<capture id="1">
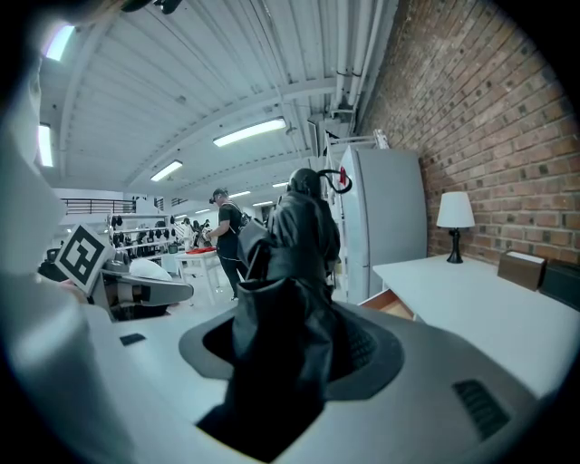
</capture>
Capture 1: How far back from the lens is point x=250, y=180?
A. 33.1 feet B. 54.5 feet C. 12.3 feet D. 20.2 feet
C
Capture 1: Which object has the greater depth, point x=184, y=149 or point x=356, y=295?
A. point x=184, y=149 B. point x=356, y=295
A
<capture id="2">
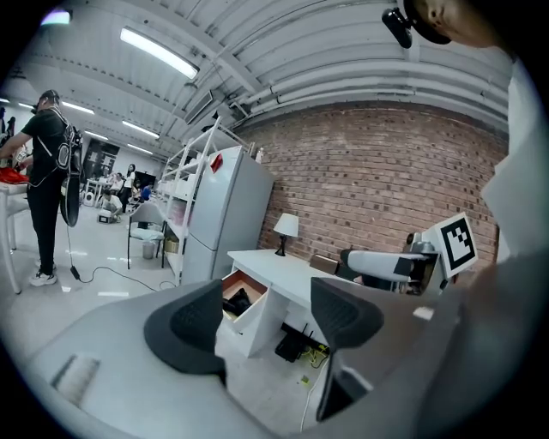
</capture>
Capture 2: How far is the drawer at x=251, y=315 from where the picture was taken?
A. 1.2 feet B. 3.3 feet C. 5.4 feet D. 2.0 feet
D
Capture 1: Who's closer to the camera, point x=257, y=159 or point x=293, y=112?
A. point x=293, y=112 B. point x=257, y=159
A
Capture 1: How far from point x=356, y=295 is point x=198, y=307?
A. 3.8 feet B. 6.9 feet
B
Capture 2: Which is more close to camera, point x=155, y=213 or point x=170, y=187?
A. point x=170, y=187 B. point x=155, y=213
B
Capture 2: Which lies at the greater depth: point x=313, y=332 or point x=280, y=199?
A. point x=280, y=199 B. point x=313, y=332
A
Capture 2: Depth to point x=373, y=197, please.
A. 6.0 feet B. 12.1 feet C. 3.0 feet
C
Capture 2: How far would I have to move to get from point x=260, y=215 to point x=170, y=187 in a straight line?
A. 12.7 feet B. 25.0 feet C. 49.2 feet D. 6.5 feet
D
